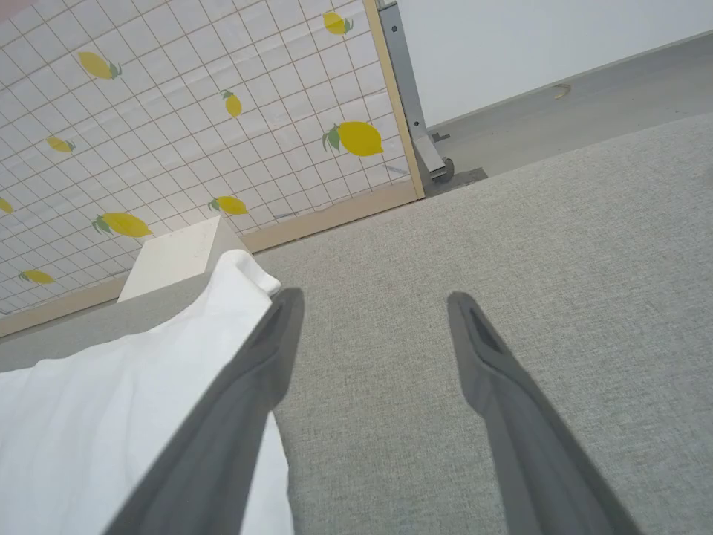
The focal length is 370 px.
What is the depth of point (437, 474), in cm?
16.8
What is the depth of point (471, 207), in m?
0.302
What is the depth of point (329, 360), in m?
0.232
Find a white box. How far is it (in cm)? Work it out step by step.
Location: (180, 256)
Edges: (130, 273), (237, 235)
Size in pixels = sqrt((237 - 130)^2 + (273 - 235)^2) = 114 px
True size ≈ 25.7 cm
Distance = focal length * true size / size in pixels = 370 * 25.7 / 114 = 83.4 cm
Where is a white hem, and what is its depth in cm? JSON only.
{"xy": [132, 415], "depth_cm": 22.3}
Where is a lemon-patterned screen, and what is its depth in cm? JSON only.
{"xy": [145, 134], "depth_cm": 72.2}
